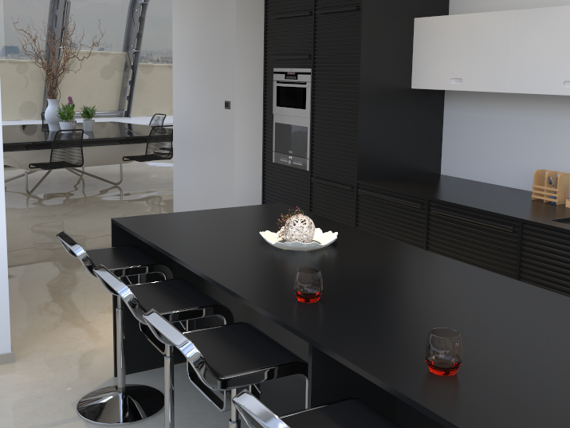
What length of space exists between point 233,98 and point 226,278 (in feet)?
12.0

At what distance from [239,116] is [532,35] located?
269 cm

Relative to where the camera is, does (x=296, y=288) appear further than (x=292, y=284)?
No

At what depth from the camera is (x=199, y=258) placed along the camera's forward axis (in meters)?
2.91

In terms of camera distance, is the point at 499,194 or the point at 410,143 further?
the point at 410,143

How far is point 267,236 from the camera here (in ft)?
10.6

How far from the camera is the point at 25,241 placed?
22.1ft

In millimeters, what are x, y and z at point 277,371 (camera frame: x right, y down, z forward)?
(-23, 473, 2152)

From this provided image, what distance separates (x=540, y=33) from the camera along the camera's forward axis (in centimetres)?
416

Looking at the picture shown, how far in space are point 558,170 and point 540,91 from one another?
623 millimetres

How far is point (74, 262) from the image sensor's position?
19.7 feet

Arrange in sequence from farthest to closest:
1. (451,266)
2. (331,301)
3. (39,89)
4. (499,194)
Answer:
(39,89) → (499,194) → (451,266) → (331,301)

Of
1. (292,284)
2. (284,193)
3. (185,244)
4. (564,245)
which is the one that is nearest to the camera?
(292,284)

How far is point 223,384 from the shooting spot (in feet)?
6.78

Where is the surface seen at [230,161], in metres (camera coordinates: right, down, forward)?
(-0.48, -0.46, 6.23)

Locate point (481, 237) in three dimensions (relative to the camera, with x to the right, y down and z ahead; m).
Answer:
(1.15, 0.14, 4.11)

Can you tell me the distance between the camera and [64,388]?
3681 mm

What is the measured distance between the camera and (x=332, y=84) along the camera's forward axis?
17.3 feet

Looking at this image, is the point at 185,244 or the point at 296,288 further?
the point at 185,244

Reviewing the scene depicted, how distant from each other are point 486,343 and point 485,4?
3.55 m

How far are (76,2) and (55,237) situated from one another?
636 centimetres

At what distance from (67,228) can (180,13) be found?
8.08 ft

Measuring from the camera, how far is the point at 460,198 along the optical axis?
4.44 meters
